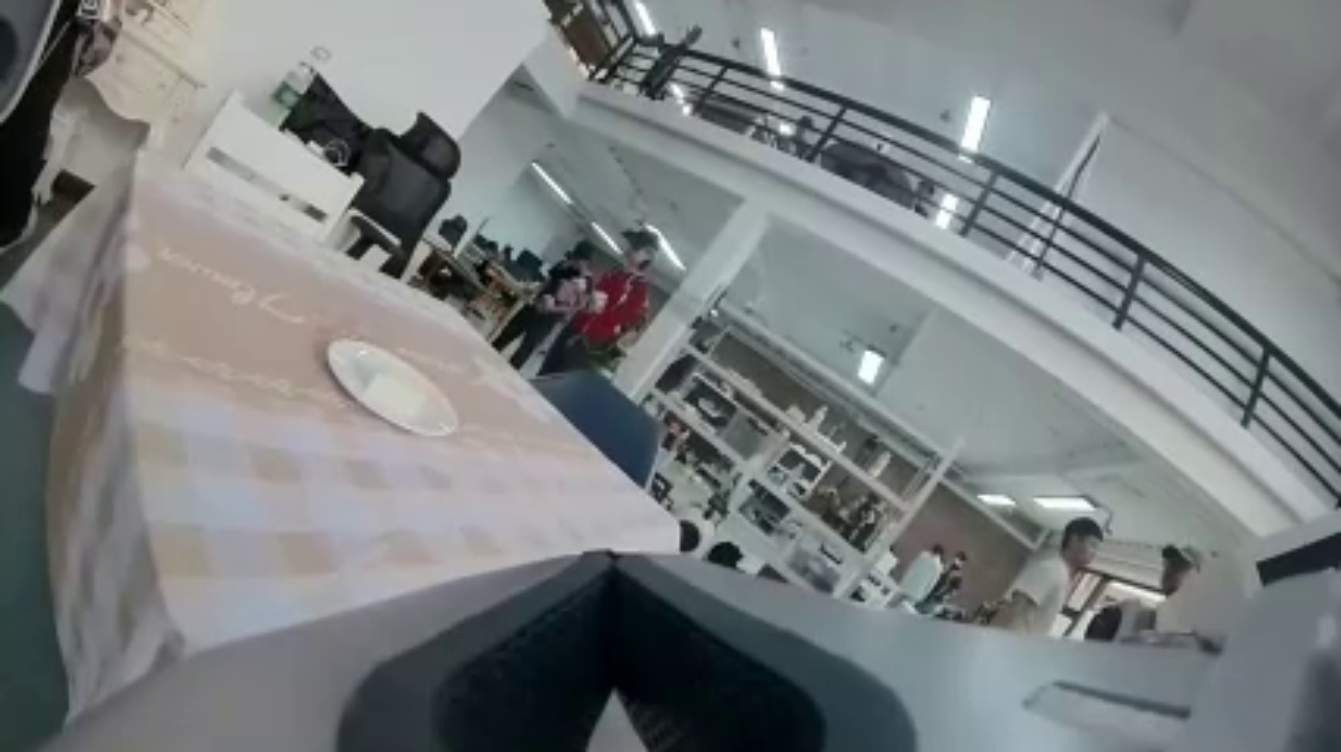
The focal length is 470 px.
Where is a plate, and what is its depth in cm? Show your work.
Position in the image: (390, 386)
Edges: (327, 351), (456, 429)
Apparent size = sqrt((456 - 327)^2 + (429 - 351)^2) = 151 px
Real size: about 15.0 cm
Distance = focal length * real size / apparent size = 470 * 15.0 / 151 = 46.7 cm
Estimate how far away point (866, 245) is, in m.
3.05
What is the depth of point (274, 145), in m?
0.80
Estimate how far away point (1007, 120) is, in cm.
334.1
